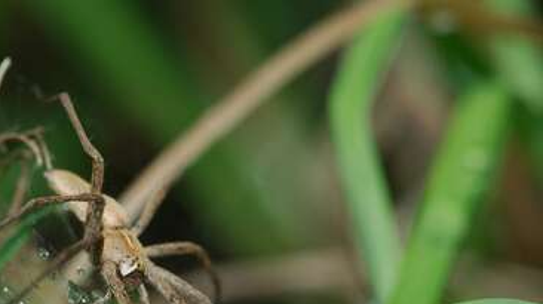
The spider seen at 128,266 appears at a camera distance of 20.0 centimetres.
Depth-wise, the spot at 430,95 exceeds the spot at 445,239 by 9.4 centimetres.
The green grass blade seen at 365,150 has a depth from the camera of 25.2 centimetres.
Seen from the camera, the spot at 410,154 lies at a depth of 33.6 centimetres.
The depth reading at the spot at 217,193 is 34.3 centimetres.
